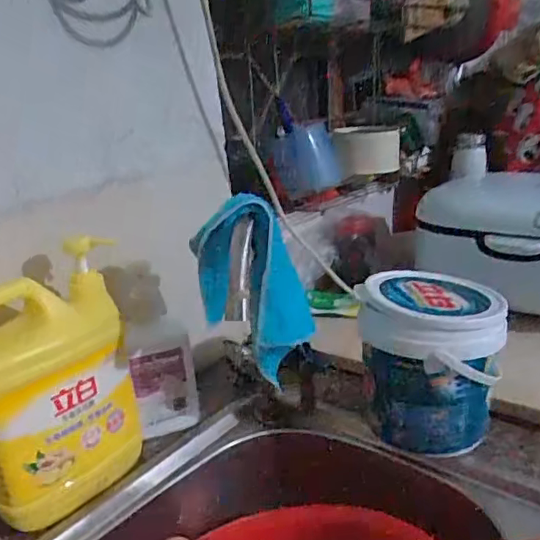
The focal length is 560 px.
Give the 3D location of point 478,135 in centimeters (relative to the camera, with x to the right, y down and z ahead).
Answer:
(37.0, -24.0, 99.7)

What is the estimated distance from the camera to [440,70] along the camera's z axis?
1.116 m

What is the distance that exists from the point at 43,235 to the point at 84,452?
0.213m

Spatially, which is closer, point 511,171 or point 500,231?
point 500,231

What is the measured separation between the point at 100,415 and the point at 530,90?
86.0 centimetres

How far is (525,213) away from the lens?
72.8cm

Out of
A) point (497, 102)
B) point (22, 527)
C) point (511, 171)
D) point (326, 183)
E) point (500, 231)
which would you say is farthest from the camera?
point (497, 102)

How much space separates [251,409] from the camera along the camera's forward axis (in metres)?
0.648

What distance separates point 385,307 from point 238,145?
0.333 metres

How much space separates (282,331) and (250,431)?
167mm

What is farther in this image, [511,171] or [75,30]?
[511,171]

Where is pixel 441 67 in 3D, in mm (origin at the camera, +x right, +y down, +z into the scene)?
(342, -405, 1118)

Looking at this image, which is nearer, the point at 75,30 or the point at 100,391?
the point at 100,391

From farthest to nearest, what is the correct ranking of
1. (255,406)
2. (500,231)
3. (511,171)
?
(511,171), (500,231), (255,406)

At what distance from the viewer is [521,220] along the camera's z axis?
71.8cm

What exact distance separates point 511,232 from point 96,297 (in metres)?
0.510

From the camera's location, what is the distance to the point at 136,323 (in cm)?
60.2

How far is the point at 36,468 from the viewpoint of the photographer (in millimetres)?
485

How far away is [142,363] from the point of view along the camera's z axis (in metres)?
0.592

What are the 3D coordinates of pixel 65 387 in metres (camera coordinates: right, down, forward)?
(-0.179, 0.103, 0.492)

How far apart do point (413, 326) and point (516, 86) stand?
26.89 inches

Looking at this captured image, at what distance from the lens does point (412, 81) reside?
1.066m

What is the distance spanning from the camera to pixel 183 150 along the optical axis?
72.3cm
